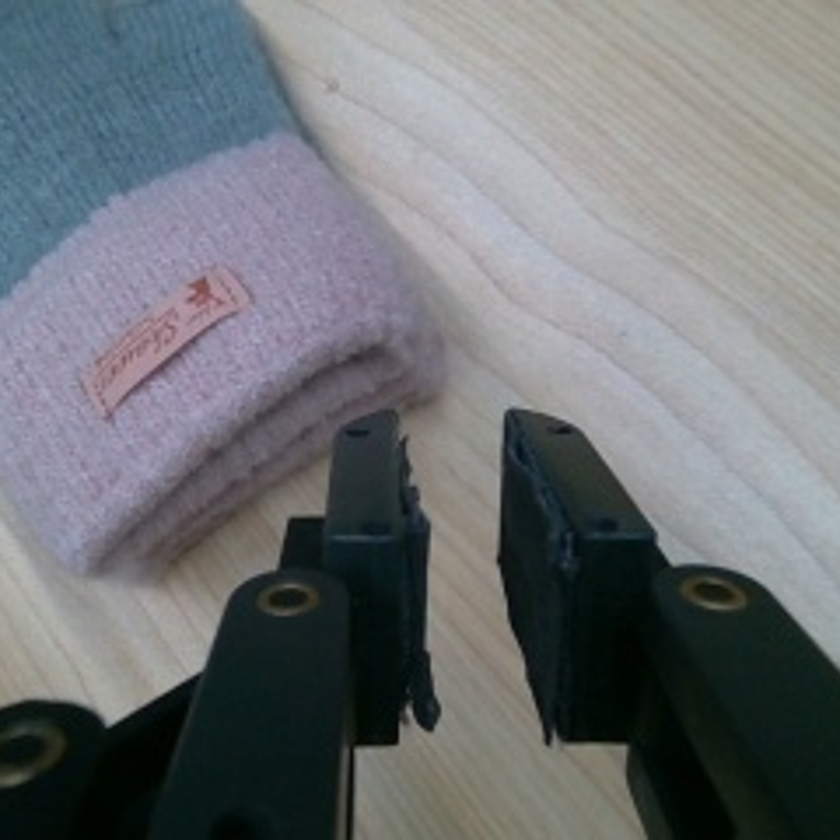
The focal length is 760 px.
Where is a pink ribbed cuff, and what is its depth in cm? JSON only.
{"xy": [124, 481], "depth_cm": 12.9}
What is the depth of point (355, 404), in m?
0.149
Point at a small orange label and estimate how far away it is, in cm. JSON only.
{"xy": [211, 299], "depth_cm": 13.9}
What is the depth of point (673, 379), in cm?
15.7
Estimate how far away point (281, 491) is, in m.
0.156
